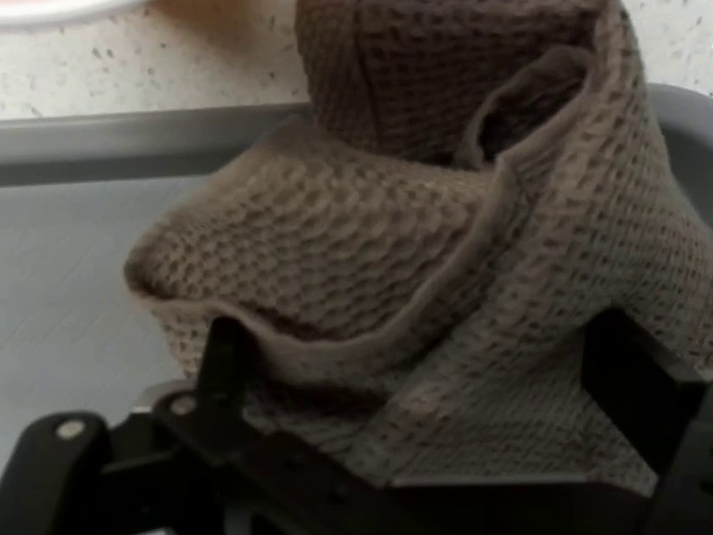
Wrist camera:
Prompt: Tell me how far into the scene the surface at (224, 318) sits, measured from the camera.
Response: The surface at (224, 318) sits about 5.7 in away.

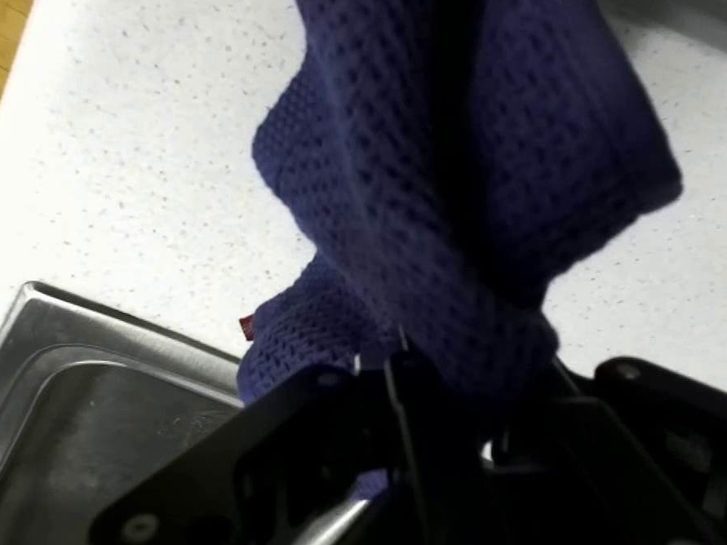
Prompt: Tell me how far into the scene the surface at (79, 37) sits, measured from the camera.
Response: The surface at (79, 37) sits about 10.9 in away.

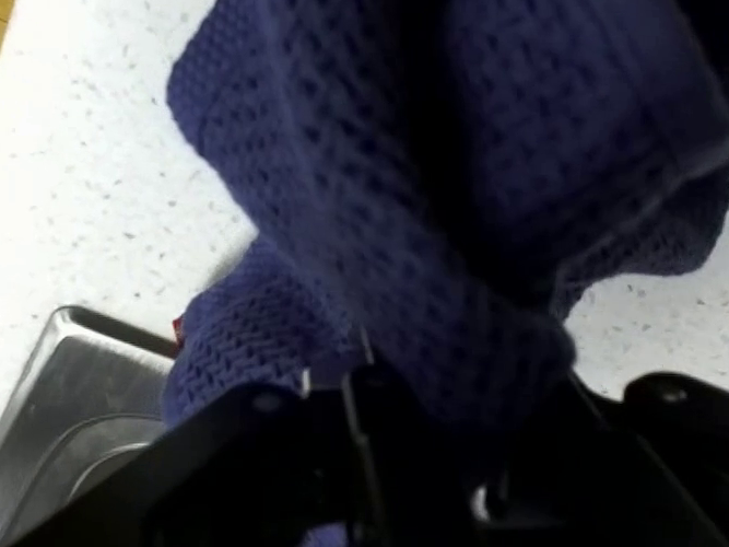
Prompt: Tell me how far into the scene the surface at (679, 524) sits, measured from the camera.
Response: The surface at (679, 524) sits about 3.6 in away.

